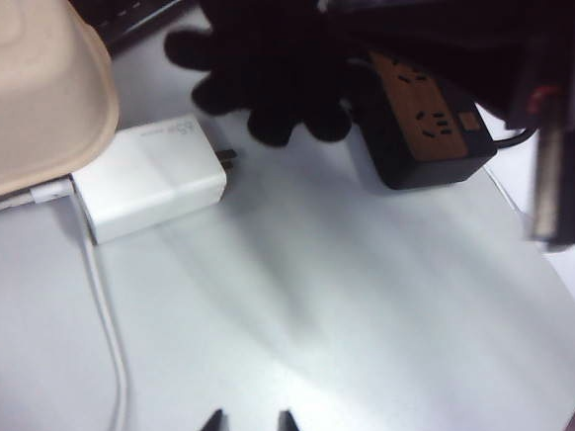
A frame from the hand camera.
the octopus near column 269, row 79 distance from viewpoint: 20.3 cm
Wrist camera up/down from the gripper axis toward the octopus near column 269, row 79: up
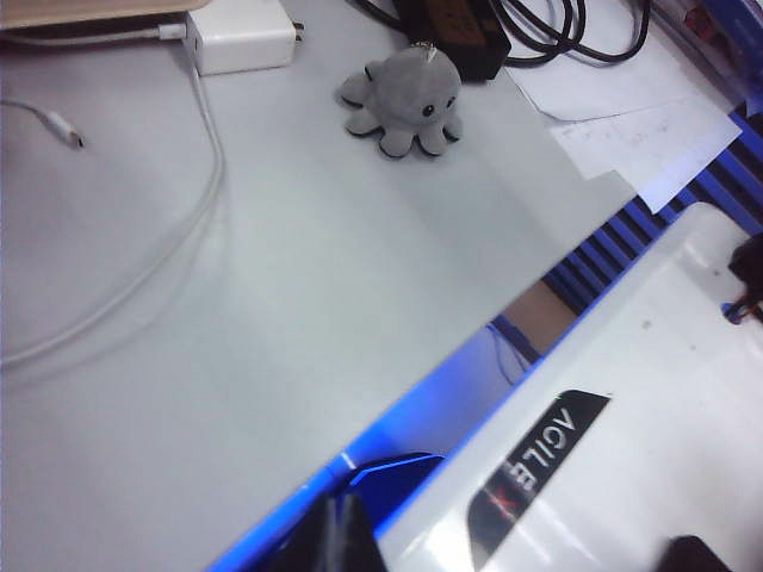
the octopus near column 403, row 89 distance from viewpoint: 37.4 cm
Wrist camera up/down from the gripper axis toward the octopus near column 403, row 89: up
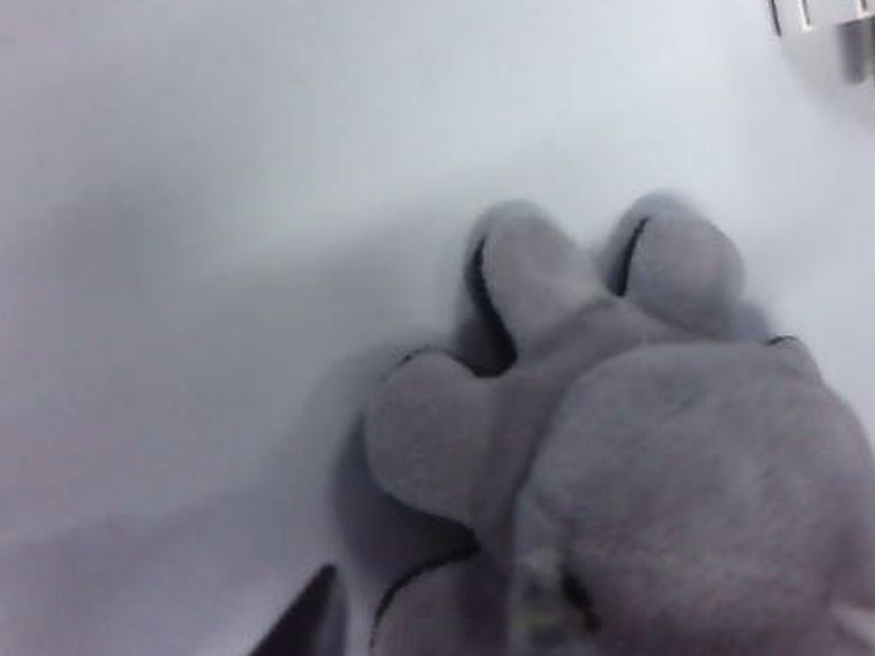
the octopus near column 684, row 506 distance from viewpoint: 9.8 cm
